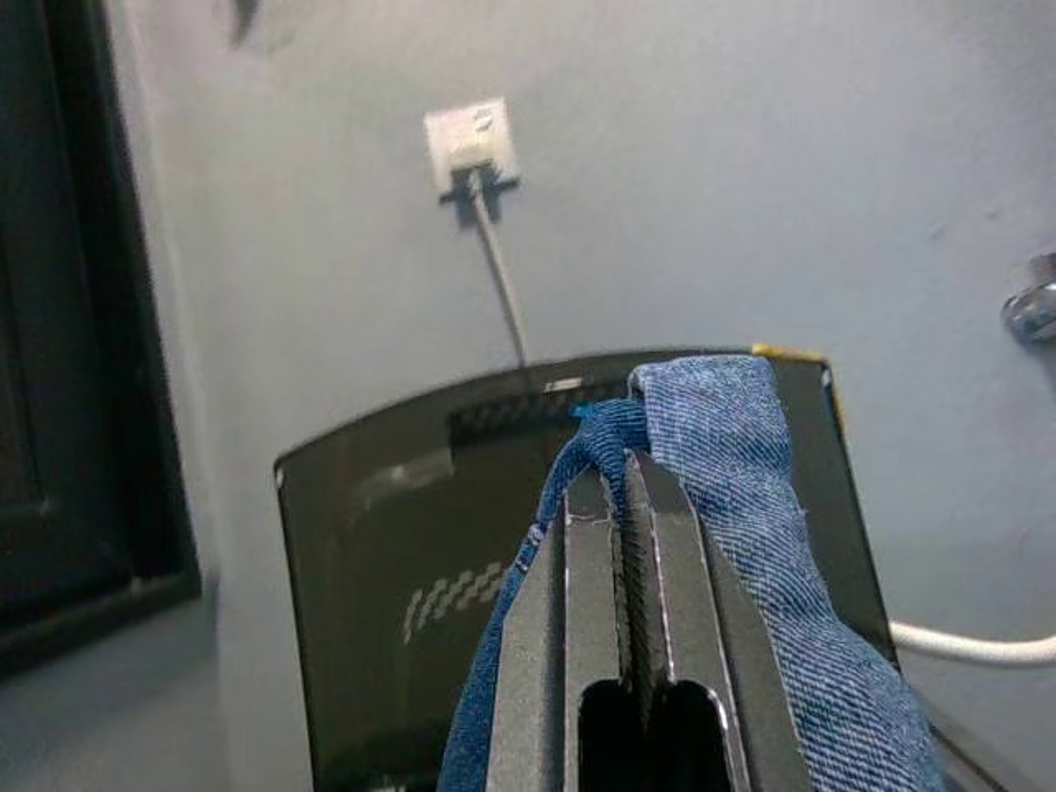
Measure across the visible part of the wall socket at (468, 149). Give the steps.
True span ~ 8.0 cm
Endpoints: (431, 157), (510, 141)
Span in pixels = sqrt((510 - 431)**2 + (157 - 141)**2) = 81 px
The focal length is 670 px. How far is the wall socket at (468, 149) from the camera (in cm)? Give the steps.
Distance = focal length * true span / span in pixels = 670 * 8.0 / 81 = 66.2 cm
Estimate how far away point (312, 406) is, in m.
0.669
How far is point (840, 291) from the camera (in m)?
0.614
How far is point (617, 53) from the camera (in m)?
0.653
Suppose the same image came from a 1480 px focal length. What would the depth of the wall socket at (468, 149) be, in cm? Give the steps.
Distance = focal length * true span / span in pixels = 1480 * 8.0 / 81 = 146.2 cm
